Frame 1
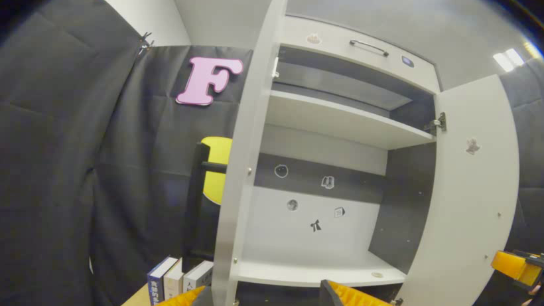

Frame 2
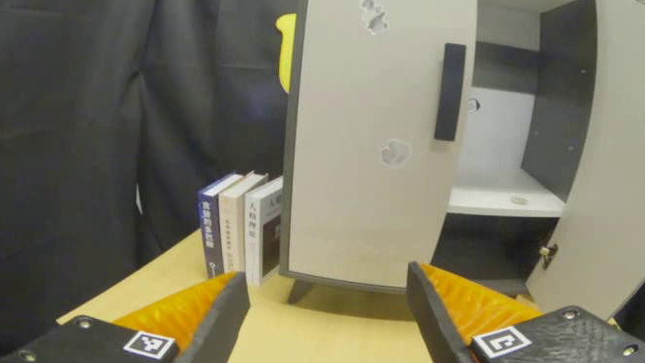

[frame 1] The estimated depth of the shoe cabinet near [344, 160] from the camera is 12.4 in.
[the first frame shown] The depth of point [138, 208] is 13.4 in.
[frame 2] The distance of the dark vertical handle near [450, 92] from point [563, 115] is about 14.5 in.
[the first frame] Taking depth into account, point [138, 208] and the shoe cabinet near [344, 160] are 15.2 in apart.
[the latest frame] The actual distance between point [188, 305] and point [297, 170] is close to 16.9 in.
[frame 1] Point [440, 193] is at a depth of 7.3 in.
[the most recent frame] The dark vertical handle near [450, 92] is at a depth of 16.0 in.
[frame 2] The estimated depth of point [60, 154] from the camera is 29.1 in.
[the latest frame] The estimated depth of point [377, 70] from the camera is 17.5 in.
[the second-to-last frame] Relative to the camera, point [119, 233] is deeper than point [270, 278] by 5.4 in.
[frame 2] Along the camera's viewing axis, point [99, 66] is 31.2 in out.
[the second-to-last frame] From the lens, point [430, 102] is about 8.8 in away.
